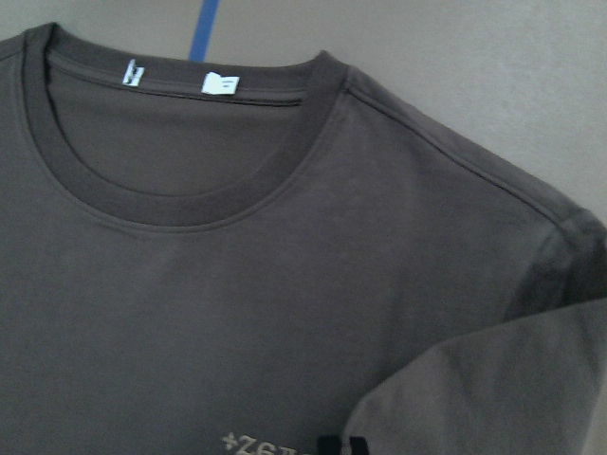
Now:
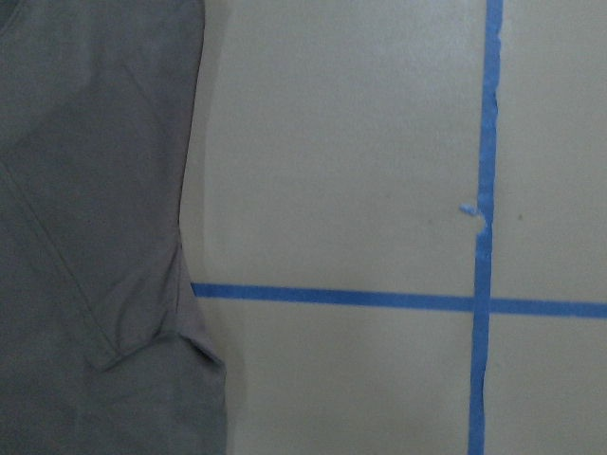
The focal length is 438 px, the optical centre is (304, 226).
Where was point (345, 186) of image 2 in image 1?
out of view
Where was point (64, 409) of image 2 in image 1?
out of view
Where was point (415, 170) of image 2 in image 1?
out of view
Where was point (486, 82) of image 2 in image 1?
out of view
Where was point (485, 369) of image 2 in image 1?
out of view
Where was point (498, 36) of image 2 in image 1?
out of view
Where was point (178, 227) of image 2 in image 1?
out of view
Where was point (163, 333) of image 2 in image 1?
out of view
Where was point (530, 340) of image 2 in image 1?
out of view
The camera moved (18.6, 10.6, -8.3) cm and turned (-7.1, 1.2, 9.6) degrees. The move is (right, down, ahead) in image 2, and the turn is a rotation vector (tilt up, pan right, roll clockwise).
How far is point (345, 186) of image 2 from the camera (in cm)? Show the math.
In image 1: out of view, so can't triangulate
Estimated depth ≈ 28.7 cm
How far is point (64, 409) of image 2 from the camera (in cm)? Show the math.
In image 1: out of view, so can't triangulate
Estimated depth ≈ 30.3 cm
